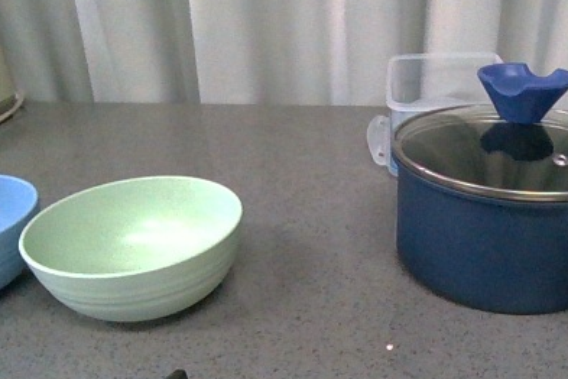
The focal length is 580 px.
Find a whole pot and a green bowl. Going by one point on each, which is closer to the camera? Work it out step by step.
Whole pot: at (515, 222), depth: about 33.7 cm
Green bowl: at (135, 249), depth: about 42.8 cm
Comparison: 33.7 < 42.8
Closer to the camera: whole pot
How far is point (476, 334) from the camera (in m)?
0.361
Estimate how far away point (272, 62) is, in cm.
78.2
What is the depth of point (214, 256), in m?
0.350
